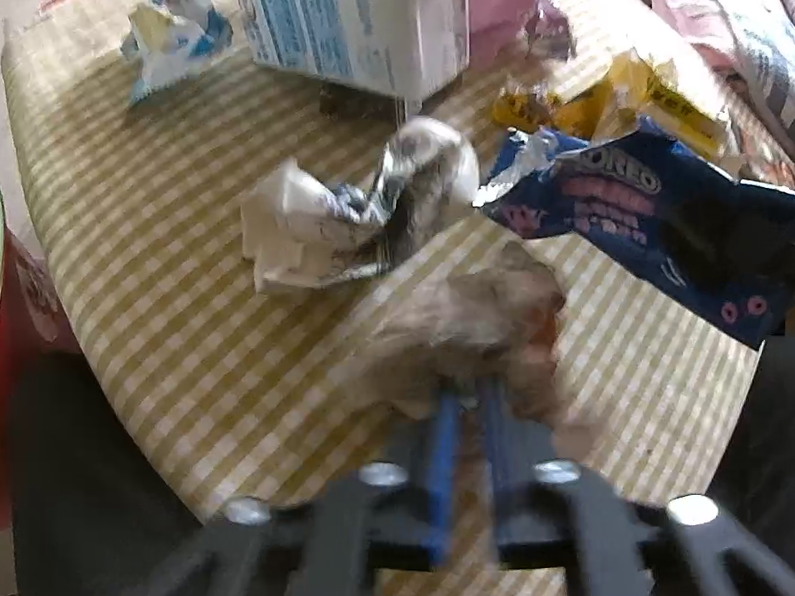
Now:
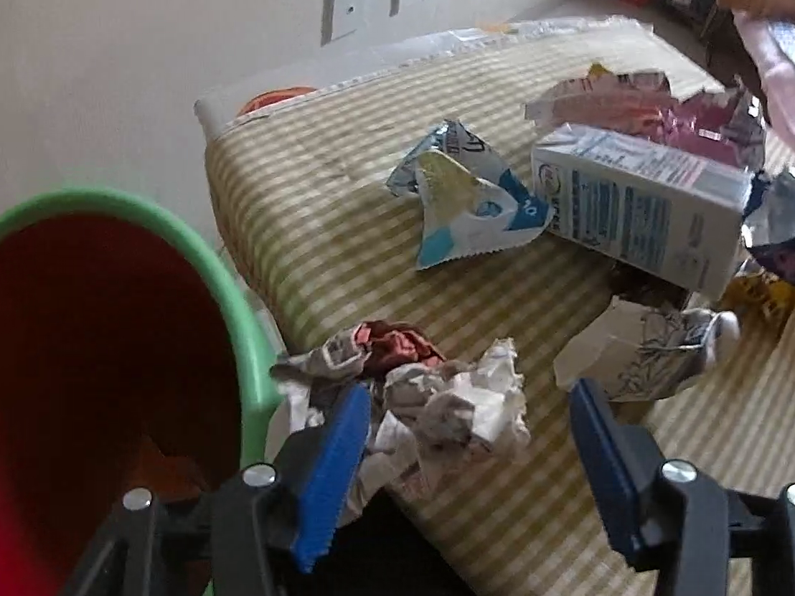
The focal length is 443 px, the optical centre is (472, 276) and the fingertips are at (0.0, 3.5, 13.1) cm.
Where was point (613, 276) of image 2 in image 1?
[327, 100]
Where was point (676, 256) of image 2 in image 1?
[359, 53]
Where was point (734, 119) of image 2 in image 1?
out of view
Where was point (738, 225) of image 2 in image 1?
out of view
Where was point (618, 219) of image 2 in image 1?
[302, 26]
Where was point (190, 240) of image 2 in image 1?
out of view
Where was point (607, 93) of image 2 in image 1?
out of view
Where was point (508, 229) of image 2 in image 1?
[189, 58]
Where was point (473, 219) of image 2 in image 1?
[164, 56]
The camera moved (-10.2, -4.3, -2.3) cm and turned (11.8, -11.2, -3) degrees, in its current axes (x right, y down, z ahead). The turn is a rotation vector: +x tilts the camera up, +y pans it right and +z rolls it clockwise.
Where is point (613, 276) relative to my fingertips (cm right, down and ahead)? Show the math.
Same point in image 1: (327, 100)
Lens distortion: too large to triangulate
Depth ~ 22.9 cm
Right of the camera ~ 7.5 cm
Down from the camera ~ 0.0 cm
From the fingertips = (right, down, depth) - fingertips = (7.5, 0.0, 22.9) - (0.0, 3.5, 13.1) = (7.5, -3.5, 9.8) cm
Between the fingers? no
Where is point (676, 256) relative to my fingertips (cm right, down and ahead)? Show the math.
Same point in image 1: (359, 53)
Lens distortion: too large to triangulate
Depth ~ 18.8 cm
Right of the camera ~ 9.4 cm
Down from the camera ~ -0.9 cm
From the fingertips = (right, down, depth) - fingertips = (9.4, -0.9, 18.8) - (0.0, 3.5, 13.1) = (9.4, -4.4, 5.7) cm
Between the fingers? no
